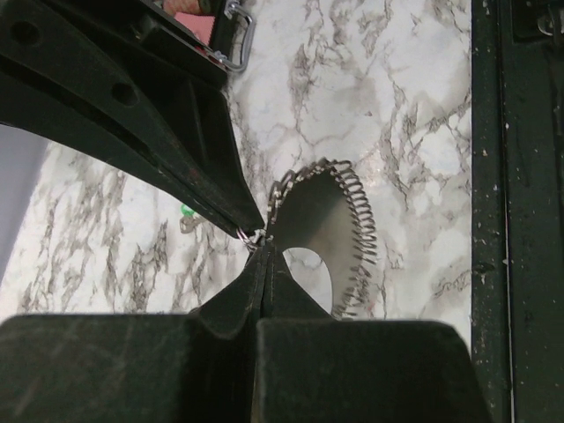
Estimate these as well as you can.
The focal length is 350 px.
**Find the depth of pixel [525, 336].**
29.4 centimeters.

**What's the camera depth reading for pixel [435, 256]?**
33.6 centimeters.

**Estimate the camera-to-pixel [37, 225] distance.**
58.9 centimeters.

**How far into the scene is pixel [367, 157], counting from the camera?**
39.2 centimeters.

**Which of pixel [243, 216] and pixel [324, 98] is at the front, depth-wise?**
Pixel [243, 216].

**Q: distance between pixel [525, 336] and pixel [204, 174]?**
30.7 centimeters.

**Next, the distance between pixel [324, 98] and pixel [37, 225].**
52.8 centimeters.

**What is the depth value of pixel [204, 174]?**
15.0 centimeters.

